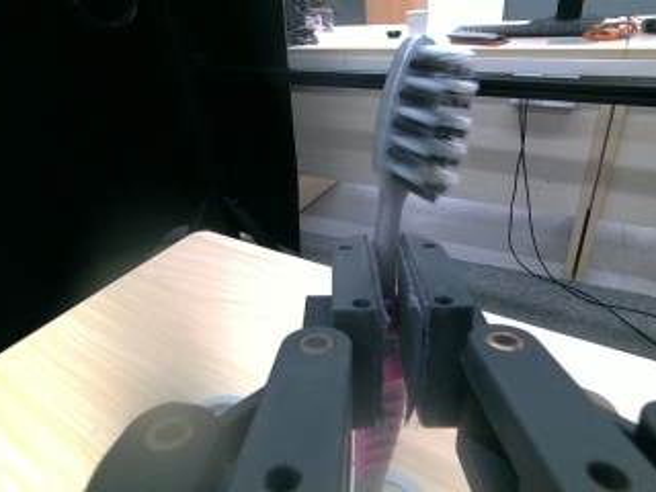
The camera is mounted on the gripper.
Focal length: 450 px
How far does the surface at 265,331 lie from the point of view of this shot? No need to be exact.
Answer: 19 inches.
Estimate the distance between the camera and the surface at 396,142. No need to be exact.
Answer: 4 inches.
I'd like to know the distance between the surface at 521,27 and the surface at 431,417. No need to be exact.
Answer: 67 inches.
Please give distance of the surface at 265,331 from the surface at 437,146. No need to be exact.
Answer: 17 inches.
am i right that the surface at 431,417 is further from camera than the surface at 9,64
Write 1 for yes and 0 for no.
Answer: 0
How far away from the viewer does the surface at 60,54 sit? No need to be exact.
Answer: 40 inches.
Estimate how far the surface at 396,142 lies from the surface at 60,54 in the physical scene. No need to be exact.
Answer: 46 inches.
